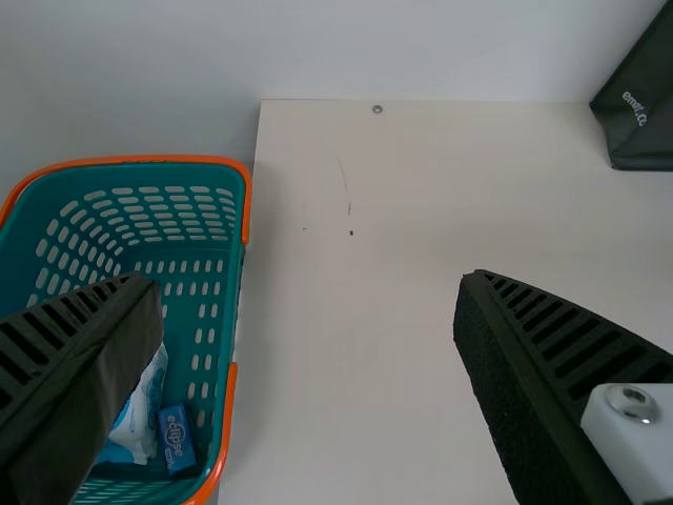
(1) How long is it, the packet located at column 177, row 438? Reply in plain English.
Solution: Tip to tip, the packet located at column 177, row 438 measures about 0.077 metres.
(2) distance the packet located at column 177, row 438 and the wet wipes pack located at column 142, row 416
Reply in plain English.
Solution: The 3D distance between the packet located at column 177, row 438 and the wet wipes pack located at column 142, row 416 comes to 0.051 metres.
